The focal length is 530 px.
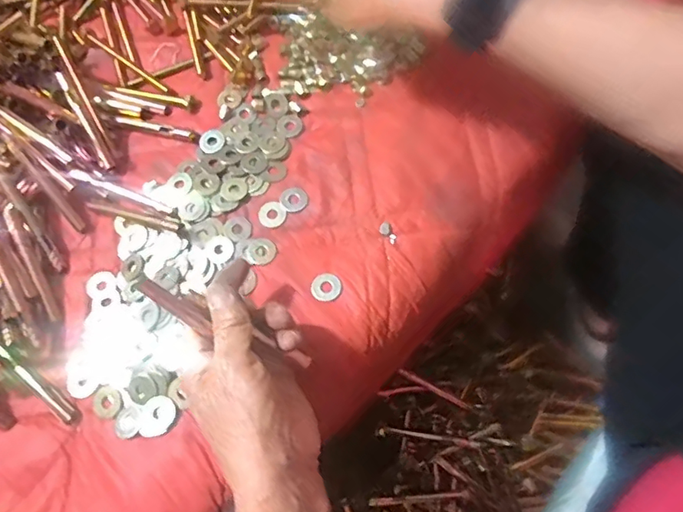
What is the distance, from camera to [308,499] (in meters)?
0.277

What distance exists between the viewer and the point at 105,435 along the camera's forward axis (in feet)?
1.172

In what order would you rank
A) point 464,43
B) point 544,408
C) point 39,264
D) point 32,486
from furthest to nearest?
point 544,408 → point 39,264 → point 32,486 → point 464,43

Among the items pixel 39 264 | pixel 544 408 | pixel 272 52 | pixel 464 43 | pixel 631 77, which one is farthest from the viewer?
pixel 544 408

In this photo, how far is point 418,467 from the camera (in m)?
0.579

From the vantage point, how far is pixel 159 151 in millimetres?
448

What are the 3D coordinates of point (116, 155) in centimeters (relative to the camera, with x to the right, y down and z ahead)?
(-18.9, -8.4, 44.3)

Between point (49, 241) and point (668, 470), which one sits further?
point (49, 241)

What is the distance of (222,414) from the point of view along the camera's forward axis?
274 millimetres

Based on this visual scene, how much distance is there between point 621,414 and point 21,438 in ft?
1.448

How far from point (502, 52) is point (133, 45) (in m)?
0.347

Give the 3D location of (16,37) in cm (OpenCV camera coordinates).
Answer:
(-26.8, -18.0, 43.6)

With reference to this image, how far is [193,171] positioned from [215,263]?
0.086m

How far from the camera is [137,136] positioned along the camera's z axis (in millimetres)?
456

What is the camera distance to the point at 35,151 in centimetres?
41.5

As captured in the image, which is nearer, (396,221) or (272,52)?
(396,221)

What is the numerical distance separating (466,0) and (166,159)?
0.875 feet

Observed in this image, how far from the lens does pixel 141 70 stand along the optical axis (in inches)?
18.68

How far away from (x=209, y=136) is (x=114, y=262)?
129 mm

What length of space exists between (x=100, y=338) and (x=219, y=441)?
6.28 inches

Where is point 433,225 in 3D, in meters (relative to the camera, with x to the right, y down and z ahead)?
(0.070, -0.023, 0.402)

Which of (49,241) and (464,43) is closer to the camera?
(464,43)

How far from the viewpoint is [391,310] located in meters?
0.386
